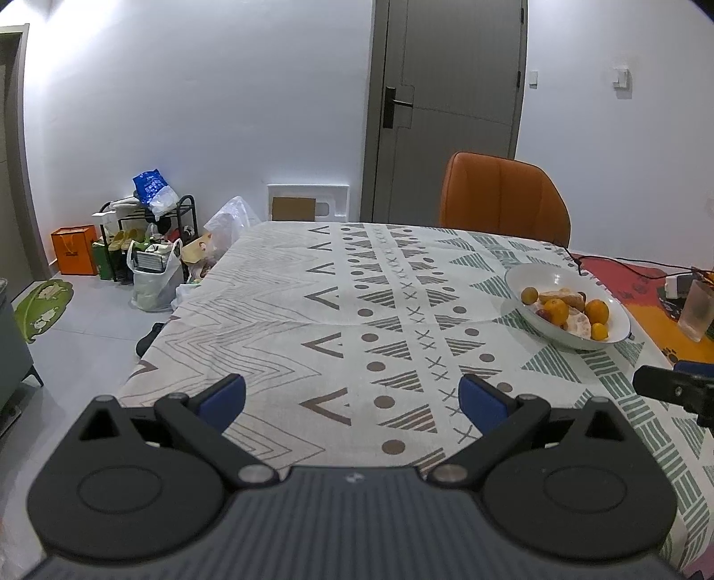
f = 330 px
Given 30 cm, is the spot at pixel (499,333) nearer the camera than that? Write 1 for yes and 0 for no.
0
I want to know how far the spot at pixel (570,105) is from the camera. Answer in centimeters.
I'd estimate 108.7 cm.
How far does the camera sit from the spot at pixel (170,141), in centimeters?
The camera is 156.7 cm from the spot at pixel (170,141).
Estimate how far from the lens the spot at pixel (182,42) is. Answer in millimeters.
The spot at pixel (182,42) sits about 1260 mm away.
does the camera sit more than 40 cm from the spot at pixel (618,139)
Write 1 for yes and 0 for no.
1
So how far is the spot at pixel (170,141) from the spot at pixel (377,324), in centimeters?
About 187.0 cm, straight-line.
